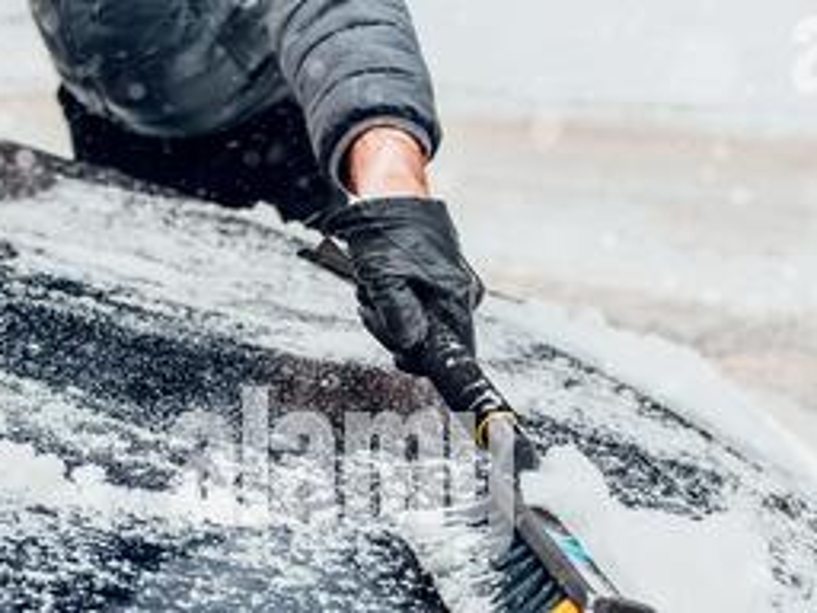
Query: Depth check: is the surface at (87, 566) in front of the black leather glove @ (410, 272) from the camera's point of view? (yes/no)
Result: yes
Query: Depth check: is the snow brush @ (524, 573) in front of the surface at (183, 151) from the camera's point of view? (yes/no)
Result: yes
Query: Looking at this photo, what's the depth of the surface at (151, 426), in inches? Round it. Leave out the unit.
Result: 60
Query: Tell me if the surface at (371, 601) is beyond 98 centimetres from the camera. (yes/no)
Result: yes
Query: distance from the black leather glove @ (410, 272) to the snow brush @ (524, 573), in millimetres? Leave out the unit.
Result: 343
